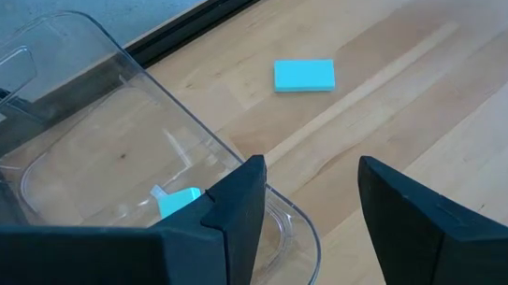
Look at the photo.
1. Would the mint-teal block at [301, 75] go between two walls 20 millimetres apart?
nope
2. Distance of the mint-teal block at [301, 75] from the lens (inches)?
About 12.3 inches.
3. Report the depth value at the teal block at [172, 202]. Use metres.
The teal block at [172, 202] sits about 0.259 metres away.
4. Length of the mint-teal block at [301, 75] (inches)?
It comes to about 2.5 inches.
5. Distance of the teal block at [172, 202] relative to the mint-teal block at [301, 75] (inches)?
roughly 6.8 inches
